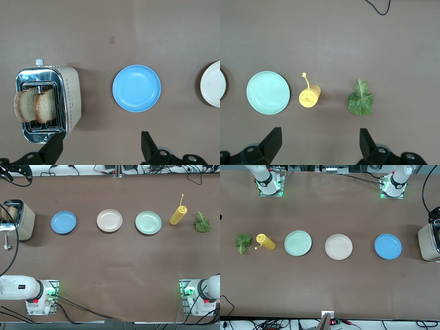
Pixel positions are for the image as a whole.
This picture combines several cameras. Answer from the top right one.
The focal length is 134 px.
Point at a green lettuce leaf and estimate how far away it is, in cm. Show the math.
Position in the image: (360, 99)
Edge pixels: (357, 115), (364, 81)
Apparent size = sqrt((364 - 357)^2 + (115 - 81)^2) = 35 px
Actual size: about 15.7 cm
Distance = focal length * actual size / apparent size = 134 * 15.7 / 35 = 60.1 cm
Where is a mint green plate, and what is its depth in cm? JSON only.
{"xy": [268, 92], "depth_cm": 61.3}
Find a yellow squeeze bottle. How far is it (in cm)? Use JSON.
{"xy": [309, 97], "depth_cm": 44.6}
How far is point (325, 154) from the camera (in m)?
0.647
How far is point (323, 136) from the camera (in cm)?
63.7
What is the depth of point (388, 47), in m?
0.586
